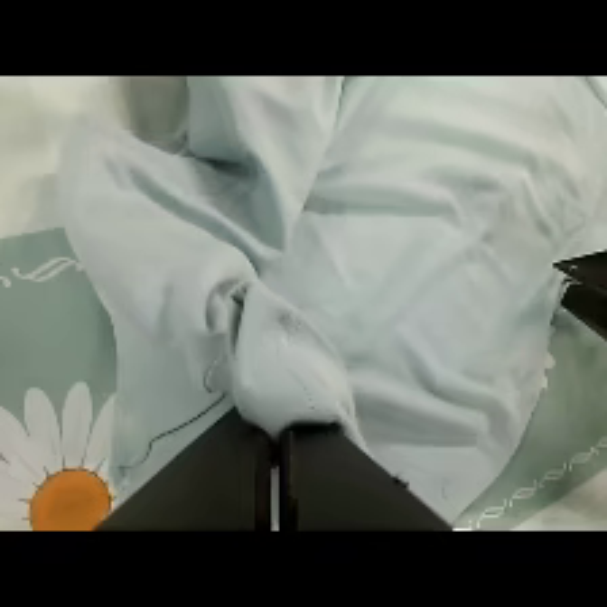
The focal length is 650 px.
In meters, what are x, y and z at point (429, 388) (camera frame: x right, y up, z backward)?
(0.096, -0.049, -0.428)

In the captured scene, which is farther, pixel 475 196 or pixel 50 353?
pixel 475 196

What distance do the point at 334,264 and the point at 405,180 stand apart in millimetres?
86

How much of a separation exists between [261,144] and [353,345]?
0.133m

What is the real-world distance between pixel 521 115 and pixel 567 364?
0.649 ft

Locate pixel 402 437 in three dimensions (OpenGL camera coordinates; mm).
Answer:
(76, -79, -417)

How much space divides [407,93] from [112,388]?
28.2 cm

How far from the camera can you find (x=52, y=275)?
315 mm

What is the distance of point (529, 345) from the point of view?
48.7 centimetres

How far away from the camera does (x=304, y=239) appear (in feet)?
1.292

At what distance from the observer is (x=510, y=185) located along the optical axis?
0.487 meters

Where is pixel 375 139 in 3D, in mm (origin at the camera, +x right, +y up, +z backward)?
(61, 116, -432)

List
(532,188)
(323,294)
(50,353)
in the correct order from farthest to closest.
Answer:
(532,188), (323,294), (50,353)

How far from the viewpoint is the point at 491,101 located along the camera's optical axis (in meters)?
0.489

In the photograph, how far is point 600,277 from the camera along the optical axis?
0.446m

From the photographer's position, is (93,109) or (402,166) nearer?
(93,109)

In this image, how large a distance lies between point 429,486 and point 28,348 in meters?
0.263

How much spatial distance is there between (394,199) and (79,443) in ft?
0.821

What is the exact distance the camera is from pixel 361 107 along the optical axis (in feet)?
1.398

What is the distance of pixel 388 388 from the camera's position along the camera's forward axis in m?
0.409

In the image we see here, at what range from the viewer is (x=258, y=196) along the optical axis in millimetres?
371

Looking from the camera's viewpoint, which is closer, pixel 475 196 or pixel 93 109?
pixel 93 109

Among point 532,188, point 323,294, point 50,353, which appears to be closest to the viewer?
point 50,353
